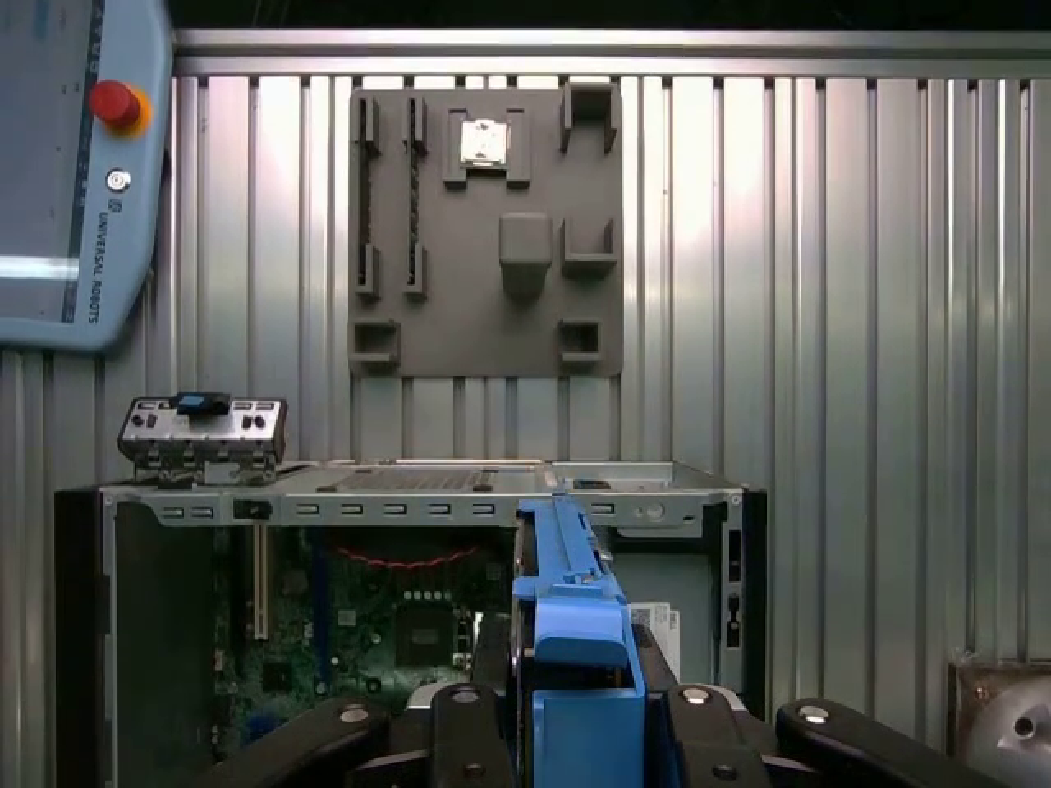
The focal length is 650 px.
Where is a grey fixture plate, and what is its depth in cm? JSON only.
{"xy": [485, 229], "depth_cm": 49.1}
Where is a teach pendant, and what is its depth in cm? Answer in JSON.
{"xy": [64, 166], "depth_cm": 46.6}
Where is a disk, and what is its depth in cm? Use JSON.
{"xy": [565, 600], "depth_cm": 13.3}
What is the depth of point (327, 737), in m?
0.097
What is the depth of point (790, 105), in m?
0.502
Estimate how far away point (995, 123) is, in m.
0.505
